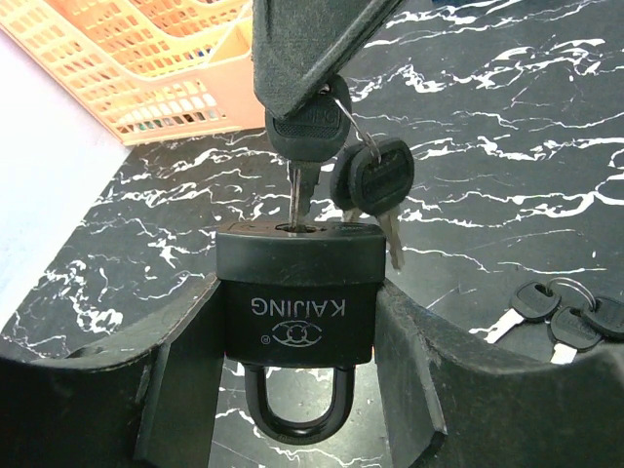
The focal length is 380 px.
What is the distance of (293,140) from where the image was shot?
0.116 meters

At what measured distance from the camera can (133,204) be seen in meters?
0.483

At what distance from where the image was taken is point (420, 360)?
0.274 feet

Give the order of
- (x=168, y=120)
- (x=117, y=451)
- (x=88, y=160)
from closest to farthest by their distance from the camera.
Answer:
(x=117, y=451)
(x=168, y=120)
(x=88, y=160)

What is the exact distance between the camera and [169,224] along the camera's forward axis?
0.421 metres

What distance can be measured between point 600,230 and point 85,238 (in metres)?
0.527

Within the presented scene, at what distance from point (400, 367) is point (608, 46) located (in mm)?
345

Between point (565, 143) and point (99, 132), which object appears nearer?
point (565, 143)

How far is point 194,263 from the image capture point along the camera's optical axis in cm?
36.4

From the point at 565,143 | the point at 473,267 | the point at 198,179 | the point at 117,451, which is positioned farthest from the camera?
the point at 198,179

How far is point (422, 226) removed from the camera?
0.911 ft

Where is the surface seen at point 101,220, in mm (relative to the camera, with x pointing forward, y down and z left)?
(494, -21, 264)

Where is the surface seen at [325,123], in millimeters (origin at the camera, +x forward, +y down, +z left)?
(115, -34, -6)

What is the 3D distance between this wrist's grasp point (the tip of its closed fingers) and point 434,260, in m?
0.141

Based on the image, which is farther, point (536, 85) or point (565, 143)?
point (536, 85)

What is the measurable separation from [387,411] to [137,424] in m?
0.076

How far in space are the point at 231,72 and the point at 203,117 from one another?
106mm

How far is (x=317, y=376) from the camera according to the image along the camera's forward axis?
24.7cm

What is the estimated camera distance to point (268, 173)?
39.6cm

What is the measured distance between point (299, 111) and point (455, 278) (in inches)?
6.90

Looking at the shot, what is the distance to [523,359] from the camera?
0.071m

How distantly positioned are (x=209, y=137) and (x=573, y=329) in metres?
0.436

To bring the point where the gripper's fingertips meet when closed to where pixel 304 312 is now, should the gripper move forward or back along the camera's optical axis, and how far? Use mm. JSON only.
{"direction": "back", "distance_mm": 26}

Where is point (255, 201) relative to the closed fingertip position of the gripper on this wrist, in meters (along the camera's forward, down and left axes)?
(0.229, -0.054, 0.046)

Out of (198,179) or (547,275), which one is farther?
(198,179)

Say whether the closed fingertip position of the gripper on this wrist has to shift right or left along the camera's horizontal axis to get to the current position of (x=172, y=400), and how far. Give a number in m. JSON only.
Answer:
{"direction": "left", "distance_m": 0.027}

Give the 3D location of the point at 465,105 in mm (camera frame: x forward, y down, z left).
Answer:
(329, -113, -139)
